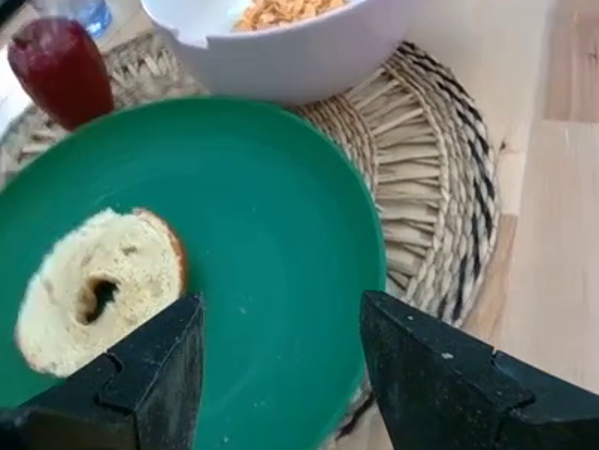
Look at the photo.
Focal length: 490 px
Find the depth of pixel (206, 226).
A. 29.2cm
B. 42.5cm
A. 29.2cm
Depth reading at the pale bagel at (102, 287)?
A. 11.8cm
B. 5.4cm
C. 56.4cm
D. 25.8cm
D. 25.8cm
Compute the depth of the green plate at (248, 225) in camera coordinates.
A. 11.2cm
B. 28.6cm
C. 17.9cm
B. 28.6cm
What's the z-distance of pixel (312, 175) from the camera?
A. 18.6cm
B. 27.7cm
B. 27.7cm
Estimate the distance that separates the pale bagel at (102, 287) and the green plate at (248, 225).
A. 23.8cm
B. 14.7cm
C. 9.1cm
C. 9.1cm
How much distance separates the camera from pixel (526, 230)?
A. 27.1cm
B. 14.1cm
A. 27.1cm
